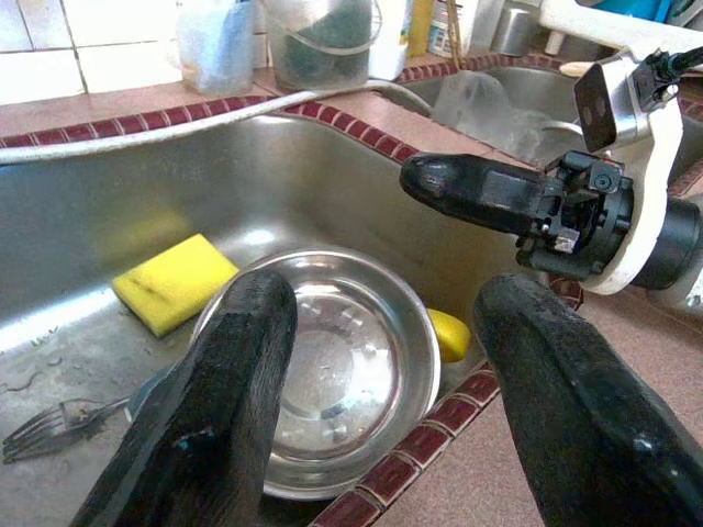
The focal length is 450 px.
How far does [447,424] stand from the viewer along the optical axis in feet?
0.574

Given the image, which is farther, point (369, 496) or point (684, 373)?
point (684, 373)

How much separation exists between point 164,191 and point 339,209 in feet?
0.527

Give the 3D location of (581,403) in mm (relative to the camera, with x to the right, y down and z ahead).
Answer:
(32, 20, 63)

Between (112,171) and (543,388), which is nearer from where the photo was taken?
(543,388)

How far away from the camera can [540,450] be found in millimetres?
73

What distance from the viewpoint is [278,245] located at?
0.477 meters

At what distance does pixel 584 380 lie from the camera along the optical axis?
0.064m

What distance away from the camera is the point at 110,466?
58 mm

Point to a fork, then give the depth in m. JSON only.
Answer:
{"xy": [49, 422], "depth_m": 0.315}

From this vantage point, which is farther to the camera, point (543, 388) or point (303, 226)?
point (303, 226)

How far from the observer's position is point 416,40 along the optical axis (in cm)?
59.6

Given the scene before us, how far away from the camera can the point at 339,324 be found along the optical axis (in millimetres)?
303

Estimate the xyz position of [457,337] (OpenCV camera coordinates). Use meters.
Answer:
(0.072, 0.054, 0.312)

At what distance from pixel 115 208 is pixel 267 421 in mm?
344

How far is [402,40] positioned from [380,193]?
209 millimetres

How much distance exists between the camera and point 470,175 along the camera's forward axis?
215 millimetres

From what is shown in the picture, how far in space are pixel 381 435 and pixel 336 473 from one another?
1.32 inches
